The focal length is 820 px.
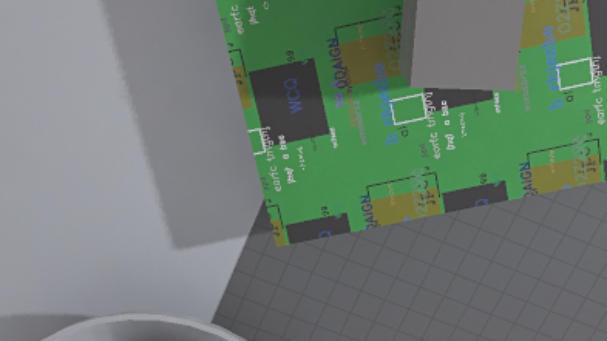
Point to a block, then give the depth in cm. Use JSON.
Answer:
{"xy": [461, 31], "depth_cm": 31.4}

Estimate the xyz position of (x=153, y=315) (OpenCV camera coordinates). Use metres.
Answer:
(-0.070, 0.068, 0.381)

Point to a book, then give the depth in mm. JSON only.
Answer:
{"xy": [462, 148], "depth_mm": 370}

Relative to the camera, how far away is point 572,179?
37.5cm

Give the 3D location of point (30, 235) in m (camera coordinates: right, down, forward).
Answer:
(-0.139, 0.033, 0.416)

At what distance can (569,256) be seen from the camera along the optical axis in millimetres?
421

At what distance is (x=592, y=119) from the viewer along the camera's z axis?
366mm

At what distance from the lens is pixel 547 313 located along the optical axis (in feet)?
1.41

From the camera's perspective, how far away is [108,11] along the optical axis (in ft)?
1.25

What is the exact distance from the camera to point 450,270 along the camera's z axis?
0.42 metres

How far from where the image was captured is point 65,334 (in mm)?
384

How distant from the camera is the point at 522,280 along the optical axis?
425 mm
